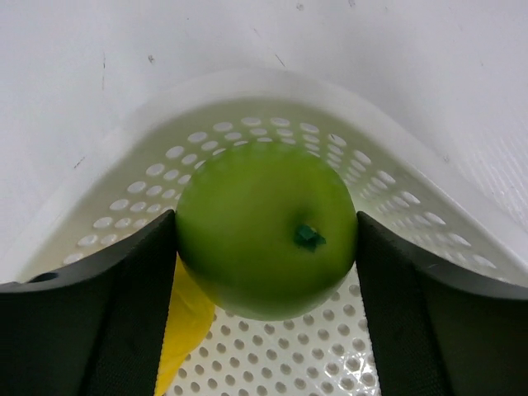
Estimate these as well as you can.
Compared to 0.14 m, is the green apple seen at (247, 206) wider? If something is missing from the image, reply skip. no
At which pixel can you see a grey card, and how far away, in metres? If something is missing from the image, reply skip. skip
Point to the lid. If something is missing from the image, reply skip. skip
